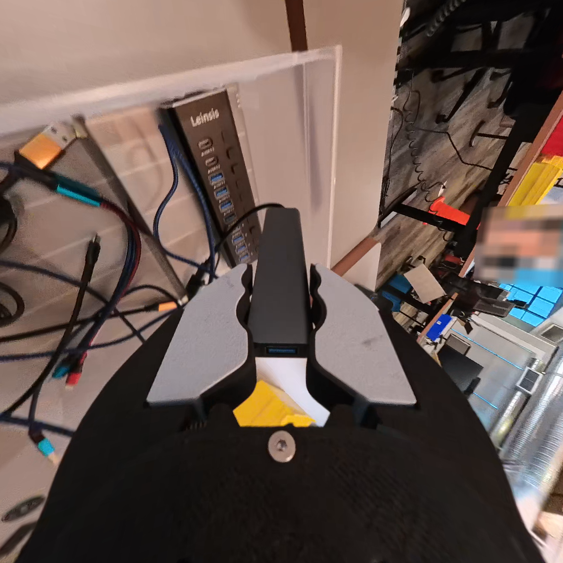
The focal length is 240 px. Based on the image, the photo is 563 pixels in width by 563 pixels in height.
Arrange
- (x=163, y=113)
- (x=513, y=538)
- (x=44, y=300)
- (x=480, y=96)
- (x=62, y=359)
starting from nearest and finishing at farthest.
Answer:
(x=513, y=538)
(x=163, y=113)
(x=44, y=300)
(x=62, y=359)
(x=480, y=96)

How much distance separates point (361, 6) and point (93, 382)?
489 millimetres

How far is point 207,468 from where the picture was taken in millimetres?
47

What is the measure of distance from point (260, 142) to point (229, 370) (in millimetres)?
247

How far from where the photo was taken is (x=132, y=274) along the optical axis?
210mm

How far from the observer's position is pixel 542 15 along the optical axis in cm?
122.4

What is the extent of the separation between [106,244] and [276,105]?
20.8 cm

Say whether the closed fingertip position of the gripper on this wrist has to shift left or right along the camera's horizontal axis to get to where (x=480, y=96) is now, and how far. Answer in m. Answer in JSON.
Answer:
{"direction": "right", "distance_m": 1.798}

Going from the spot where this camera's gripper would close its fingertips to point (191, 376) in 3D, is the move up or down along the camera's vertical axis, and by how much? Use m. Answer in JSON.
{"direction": "down", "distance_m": 0.035}

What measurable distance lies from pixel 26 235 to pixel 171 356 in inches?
7.06

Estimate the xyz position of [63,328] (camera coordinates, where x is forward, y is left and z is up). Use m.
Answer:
(0.195, 0.180, -0.039)

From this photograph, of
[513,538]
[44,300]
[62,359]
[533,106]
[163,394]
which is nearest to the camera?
[513,538]

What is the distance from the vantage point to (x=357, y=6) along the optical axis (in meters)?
0.242

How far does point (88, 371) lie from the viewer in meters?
0.248

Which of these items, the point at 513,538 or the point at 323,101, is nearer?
the point at 513,538

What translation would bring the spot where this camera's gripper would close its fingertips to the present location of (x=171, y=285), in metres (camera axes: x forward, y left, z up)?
(0.116, 0.122, -0.012)

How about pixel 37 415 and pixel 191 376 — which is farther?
pixel 37 415

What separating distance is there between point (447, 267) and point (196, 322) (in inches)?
215.55

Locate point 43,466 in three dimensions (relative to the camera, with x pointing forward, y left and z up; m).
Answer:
(0.271, 0.273, -0.212)

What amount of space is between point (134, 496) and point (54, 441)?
0.343 m

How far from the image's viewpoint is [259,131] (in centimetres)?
24.1

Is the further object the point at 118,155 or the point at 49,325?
the point at 49,325

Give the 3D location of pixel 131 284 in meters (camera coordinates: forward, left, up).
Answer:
(0.232, 0.147, -0.003)

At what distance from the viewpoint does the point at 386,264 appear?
111.28 inches

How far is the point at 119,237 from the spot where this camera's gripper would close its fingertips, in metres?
0.155

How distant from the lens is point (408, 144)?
1.760 m

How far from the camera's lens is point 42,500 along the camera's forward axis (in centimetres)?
29.3
